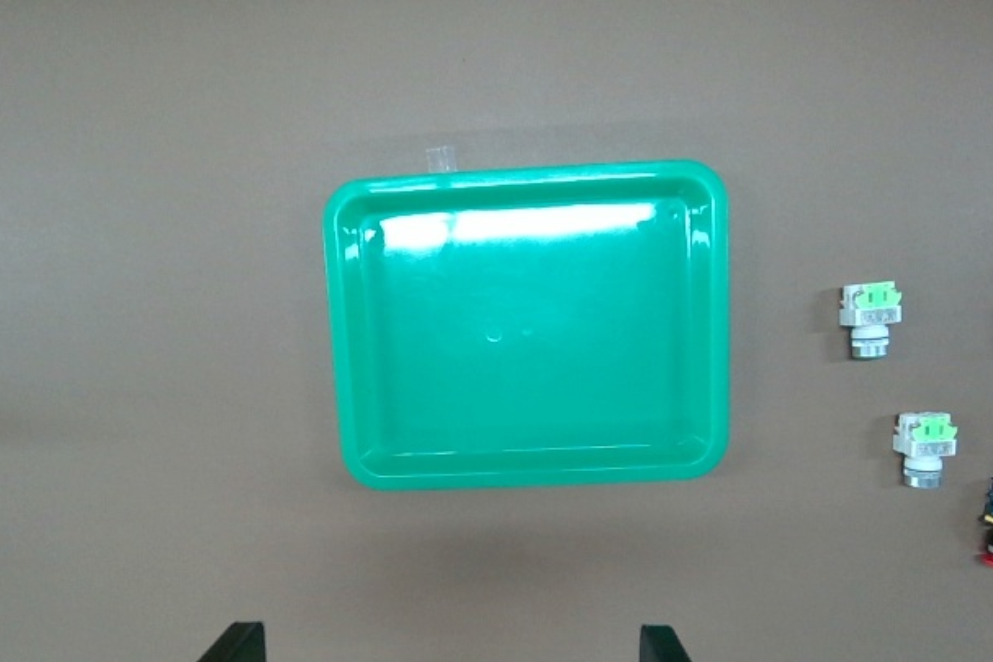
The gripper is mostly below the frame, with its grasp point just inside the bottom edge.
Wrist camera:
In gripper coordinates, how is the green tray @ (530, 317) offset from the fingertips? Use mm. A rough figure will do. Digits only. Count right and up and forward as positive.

42, 99, 401

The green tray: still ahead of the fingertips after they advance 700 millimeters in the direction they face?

No.

